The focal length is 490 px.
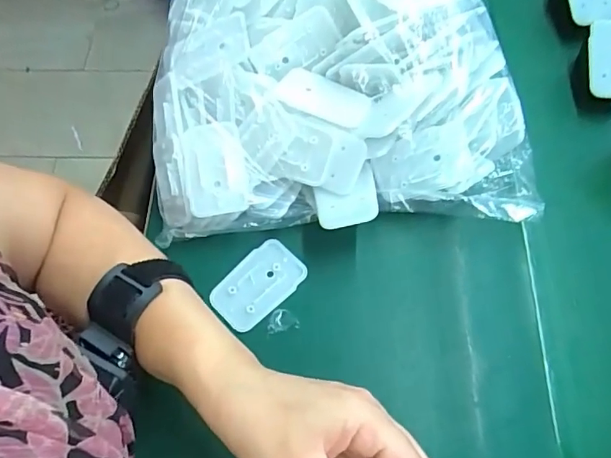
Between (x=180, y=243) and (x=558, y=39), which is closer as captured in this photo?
(x=180, y=243)

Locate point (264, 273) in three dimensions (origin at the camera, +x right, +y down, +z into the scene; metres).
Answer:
(-0.031, 0.034, 0.373)

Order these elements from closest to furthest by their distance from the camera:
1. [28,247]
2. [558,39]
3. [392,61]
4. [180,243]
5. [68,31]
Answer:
[28,247], [392,61], [180,243], [558,39], [68,31]

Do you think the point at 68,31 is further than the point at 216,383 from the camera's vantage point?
Yes

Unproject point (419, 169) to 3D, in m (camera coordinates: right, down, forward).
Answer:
(0.082, -0.043, 0.355)

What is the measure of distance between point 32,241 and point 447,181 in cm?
27.5

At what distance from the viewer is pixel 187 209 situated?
36.4 centimetres

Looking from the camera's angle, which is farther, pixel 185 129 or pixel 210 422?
pixel 185 129

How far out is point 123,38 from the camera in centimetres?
139.3

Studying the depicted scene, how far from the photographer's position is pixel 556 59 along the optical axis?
44.5 cm

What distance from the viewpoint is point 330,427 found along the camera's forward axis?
0.228 metres

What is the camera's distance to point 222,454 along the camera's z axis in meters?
0.303

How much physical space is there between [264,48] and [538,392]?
314mm

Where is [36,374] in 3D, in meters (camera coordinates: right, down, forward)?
(-0.108, 0.058, 0.198)

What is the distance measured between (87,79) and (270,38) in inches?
45.02

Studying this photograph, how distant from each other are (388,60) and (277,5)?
0.331ft

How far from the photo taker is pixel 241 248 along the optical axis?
0.384 meters

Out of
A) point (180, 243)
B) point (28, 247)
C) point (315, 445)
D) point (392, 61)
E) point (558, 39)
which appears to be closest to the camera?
point (315, 445)

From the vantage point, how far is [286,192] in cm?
37.3

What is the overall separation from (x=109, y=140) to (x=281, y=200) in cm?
112.1

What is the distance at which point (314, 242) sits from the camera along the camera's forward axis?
1.236 ft

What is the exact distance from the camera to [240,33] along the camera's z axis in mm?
353

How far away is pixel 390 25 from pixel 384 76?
0.033 metres
